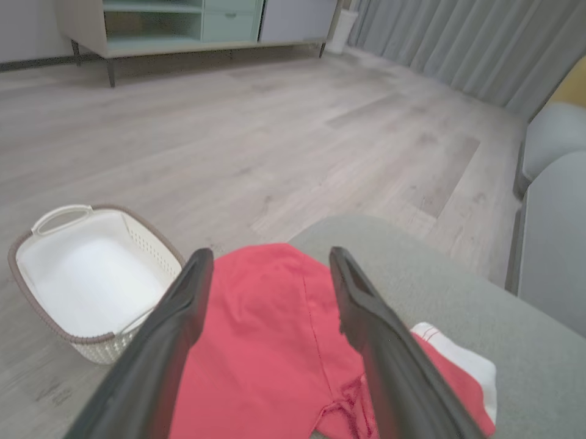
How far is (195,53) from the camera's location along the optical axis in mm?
1971

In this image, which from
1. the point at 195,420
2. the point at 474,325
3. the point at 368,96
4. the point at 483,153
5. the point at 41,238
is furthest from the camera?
the point at 368,96

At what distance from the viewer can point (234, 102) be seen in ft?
5.054

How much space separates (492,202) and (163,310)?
5.345 feet

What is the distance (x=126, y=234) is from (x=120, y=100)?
94.0 centimetres

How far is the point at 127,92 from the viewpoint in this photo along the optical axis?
1339mm

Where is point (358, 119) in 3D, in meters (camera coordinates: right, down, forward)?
(0.375, -0.579, 1.785)

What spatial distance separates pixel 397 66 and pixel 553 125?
1.935 meters

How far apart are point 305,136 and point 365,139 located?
343mm

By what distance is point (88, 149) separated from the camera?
3.178 feet

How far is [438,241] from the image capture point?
3.546ft

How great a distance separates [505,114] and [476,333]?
10.208 feet

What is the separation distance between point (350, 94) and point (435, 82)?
144.9 centimetres

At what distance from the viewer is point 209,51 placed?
6.775ft

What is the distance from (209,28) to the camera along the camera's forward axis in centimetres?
158.2

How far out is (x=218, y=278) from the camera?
0.300 meters

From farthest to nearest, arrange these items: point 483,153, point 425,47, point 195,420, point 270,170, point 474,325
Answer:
1. point 425,47
2. point 483,153
3. point 270,170
4. point 474,325
5. point 195,420

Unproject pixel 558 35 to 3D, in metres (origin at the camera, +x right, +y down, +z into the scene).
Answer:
(2.169, -1.514, 2.541)

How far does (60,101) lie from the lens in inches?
45.35

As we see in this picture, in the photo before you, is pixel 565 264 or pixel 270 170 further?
pixel 270 170

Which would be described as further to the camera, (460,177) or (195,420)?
(460,177)

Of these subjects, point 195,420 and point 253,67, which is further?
point 253,67

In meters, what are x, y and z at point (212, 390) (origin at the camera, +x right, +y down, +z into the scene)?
(-0.063, 0.135, 0.223)
